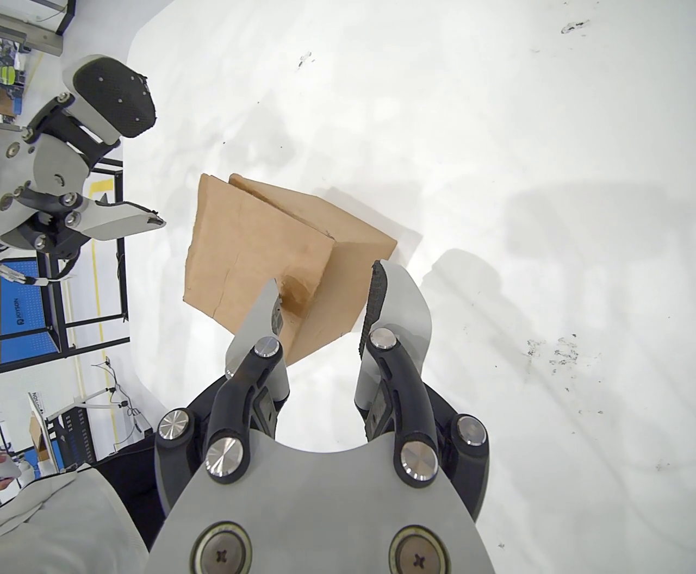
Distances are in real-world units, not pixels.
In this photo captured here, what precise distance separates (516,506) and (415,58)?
28.5 cm

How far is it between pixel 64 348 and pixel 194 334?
1.03m

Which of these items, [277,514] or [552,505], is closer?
[277,514]

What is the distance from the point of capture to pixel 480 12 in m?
0.13

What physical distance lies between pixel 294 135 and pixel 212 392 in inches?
8.10

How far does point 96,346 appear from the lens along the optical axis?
1.05 metres

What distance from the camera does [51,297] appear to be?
919 millimetres

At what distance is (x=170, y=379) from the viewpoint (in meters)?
0.40

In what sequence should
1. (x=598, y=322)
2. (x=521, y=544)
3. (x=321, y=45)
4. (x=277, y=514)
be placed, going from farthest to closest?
(x=321, y=45)
(x=521, y=544)
(x=598, y=322)
(x=277, y=514)

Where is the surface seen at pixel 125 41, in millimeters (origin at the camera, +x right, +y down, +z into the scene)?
(-1276, -1498, 1511)

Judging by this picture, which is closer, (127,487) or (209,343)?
(209,343)

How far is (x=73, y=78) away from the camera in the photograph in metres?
0.15

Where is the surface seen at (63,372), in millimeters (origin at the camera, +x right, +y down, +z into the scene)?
(-2709, 951, 2551)

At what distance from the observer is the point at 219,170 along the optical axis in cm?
27.6

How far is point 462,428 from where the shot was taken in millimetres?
65

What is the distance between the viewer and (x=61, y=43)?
2264mm

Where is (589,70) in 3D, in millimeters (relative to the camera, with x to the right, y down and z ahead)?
(126, -100, 108)

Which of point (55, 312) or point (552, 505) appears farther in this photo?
point (55, 312)

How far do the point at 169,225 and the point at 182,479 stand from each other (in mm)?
353

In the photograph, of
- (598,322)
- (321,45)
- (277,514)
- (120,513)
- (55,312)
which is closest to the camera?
(277,514)

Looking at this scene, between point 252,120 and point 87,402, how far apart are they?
10.066 feet

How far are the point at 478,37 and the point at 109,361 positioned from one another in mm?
2819

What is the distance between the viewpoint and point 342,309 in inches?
5.83
